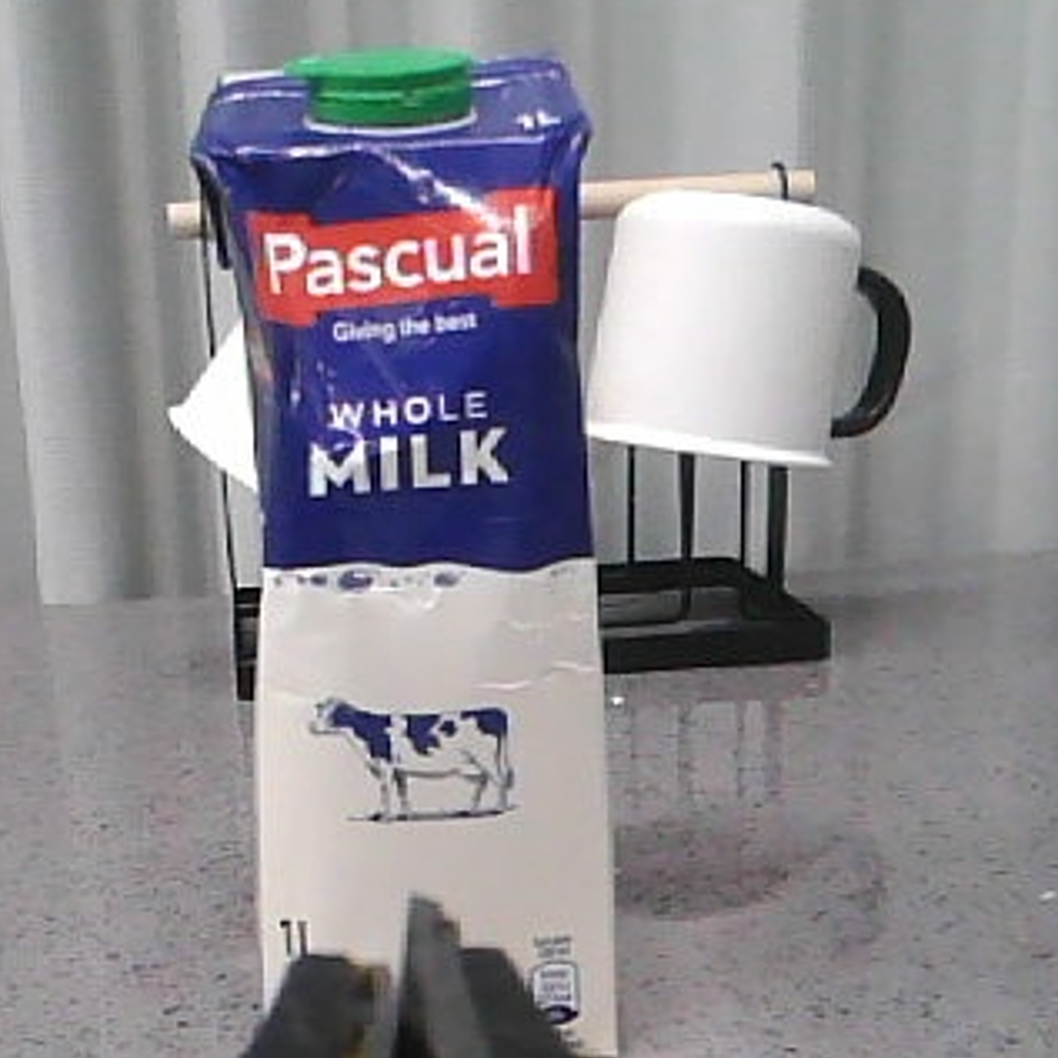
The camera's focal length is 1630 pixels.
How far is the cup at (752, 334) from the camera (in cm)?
54.5
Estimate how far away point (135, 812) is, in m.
0.507
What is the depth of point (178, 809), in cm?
50.9
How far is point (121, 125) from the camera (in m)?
0.744
